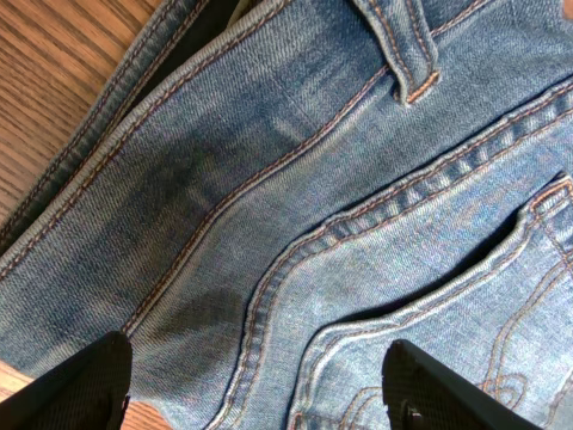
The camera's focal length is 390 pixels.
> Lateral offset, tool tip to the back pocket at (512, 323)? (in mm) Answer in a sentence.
To line the gripper up with the back pocket at (512, 323), it needs to move 101 mm right.
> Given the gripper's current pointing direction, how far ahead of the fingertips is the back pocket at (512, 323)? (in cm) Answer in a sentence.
Only counting the approach direction, the back pocket at (512, 323) is forward of the fingertip plane by 4.8 cm.
